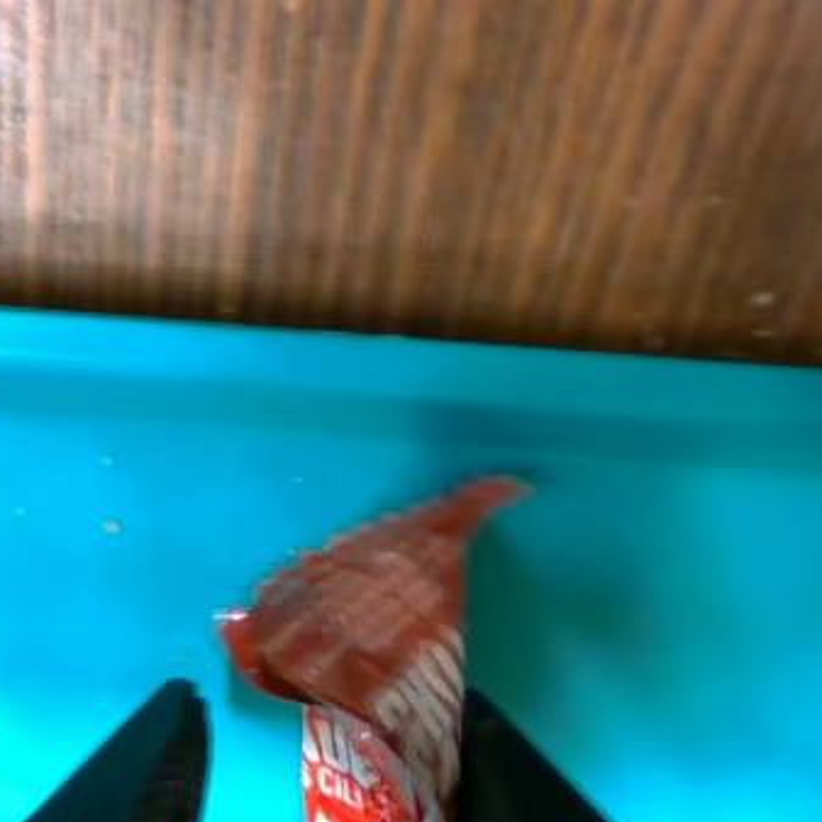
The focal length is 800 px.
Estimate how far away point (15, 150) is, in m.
0.081
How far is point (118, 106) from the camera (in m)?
0.078
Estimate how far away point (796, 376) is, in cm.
6.9
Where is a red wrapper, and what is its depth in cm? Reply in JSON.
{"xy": [347, 642], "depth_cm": 7.6}
